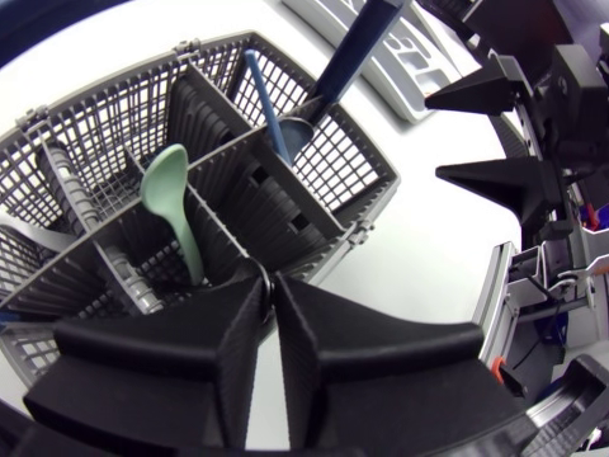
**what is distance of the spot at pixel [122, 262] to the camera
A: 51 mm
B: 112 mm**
B: 112 mm

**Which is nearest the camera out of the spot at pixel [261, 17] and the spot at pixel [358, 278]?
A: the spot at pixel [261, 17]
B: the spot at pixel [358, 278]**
B: the spot at pixel [358, 278]

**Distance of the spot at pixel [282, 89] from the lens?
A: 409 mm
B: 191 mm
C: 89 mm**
B: 191 mm

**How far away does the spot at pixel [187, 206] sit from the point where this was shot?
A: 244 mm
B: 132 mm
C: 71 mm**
B: 132 mm

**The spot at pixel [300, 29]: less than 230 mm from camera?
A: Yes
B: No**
B: No

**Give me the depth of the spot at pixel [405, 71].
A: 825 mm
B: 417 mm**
B: 417 mm

